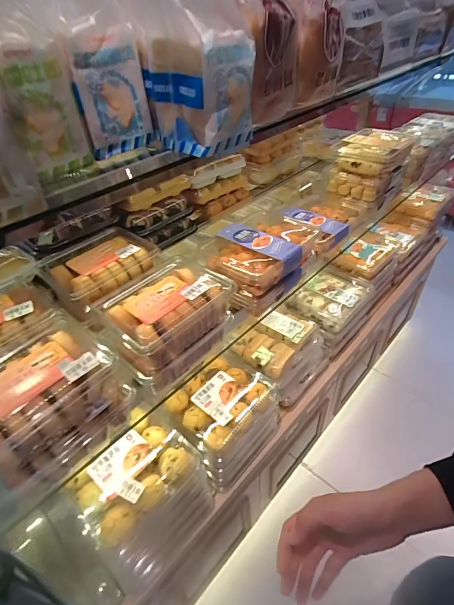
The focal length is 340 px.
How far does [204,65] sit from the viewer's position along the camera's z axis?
423mm

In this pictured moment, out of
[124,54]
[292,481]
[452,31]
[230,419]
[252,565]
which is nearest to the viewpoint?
[124,54]

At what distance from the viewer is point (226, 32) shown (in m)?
0.451

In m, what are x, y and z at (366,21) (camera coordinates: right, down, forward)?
(0.300, -0.605, 0.732)

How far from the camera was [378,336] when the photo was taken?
1.401m

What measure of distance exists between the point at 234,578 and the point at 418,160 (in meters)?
1.374

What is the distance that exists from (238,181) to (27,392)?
0.852 meters

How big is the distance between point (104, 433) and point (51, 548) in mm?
416

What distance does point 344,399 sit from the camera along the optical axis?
1498mm

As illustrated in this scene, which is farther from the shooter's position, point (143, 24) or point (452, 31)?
point (452, 31)

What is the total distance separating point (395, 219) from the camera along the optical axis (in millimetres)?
1335

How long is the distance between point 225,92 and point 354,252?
2.628ft

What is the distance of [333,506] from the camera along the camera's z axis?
33.5 cm

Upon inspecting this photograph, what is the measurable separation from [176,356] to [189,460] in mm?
247

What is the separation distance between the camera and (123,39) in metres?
0.469

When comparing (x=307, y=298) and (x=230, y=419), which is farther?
(x=307, y=298)

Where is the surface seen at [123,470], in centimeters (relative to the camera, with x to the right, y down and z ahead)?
(-18.4, 29.7, 61.0)

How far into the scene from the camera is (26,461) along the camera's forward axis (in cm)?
39.7

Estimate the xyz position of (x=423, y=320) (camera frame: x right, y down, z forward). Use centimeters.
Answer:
(108.1, 9.7, 190.7)

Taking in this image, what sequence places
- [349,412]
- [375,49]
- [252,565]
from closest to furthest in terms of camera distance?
1. [375,49]
2. [252,565]
3. [349,412]

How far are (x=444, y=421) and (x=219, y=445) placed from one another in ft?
5.047

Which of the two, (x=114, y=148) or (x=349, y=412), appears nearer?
(x=114, y=148)

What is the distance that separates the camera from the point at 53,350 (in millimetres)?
450
